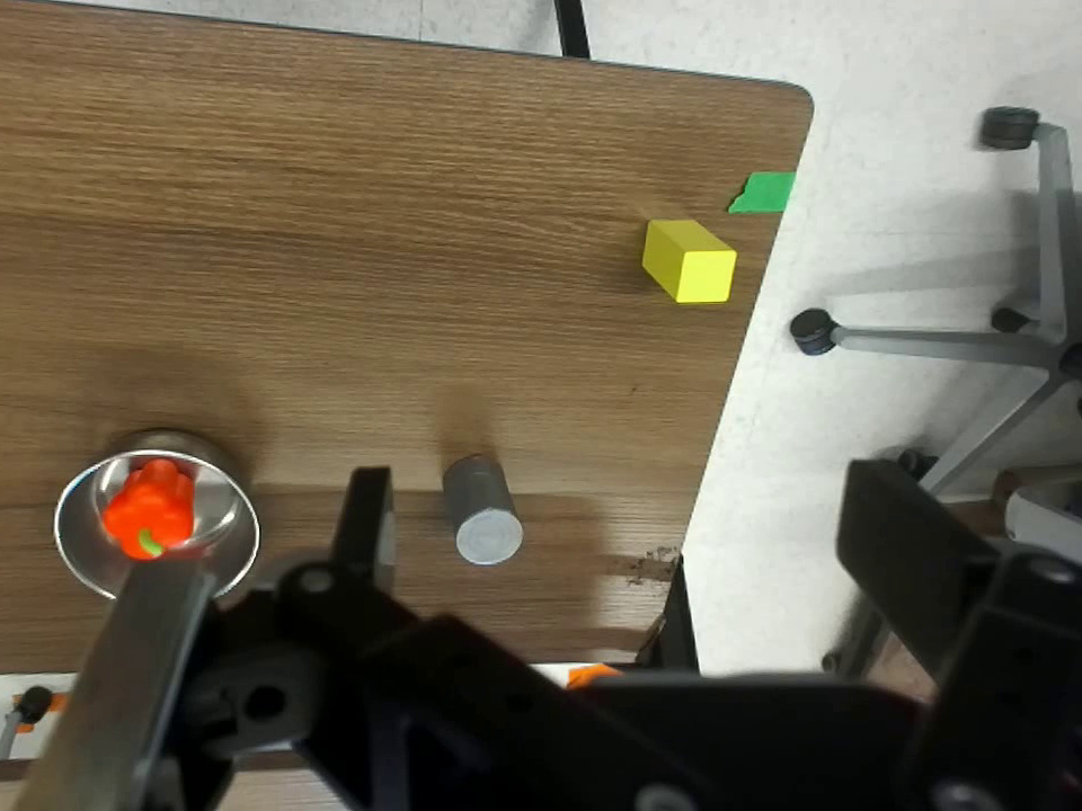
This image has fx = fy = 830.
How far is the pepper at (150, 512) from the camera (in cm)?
47.7
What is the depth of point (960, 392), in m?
1.475
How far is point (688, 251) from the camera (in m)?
0.459
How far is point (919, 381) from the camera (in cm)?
145.3
